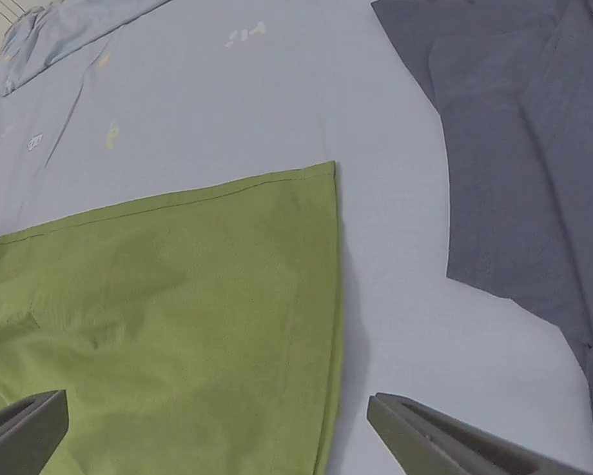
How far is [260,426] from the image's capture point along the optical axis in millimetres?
169

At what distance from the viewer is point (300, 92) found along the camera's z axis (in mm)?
277

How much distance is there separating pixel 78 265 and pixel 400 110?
27.3cm

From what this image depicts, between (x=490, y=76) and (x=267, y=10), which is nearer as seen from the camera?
(x=490, y=76)

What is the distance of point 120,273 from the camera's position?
0.220 meters

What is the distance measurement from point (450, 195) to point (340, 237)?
72 mm

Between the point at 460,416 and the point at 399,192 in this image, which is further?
the point at 399,192

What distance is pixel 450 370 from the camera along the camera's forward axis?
0.538 ft

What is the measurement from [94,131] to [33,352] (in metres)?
0.289

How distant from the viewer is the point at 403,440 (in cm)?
7.8

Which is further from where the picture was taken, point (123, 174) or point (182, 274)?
point (123, 174)

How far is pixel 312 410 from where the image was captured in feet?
0.547

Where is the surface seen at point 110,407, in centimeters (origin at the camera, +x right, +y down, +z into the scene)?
(-12.0, 11.7, 18.7)

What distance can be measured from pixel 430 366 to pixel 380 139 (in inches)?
5.89

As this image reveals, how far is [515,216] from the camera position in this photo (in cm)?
17.6

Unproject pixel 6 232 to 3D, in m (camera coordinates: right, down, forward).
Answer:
(-0.399, -0.007, 0.353)

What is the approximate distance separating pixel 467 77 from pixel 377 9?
0.124m

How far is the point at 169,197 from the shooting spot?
0.267 m

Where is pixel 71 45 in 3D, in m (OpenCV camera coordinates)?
(-0.480, -0.441, 0.569)

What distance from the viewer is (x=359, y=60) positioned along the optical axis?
10.72 inches

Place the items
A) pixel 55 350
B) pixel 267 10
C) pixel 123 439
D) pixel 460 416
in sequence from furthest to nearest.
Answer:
pixel 267 10 → pixel 55 350 → pixel 123 439 → pixel 460 416

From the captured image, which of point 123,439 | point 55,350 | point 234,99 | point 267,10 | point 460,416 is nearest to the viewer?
point 460,416

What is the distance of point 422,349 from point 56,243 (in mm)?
345
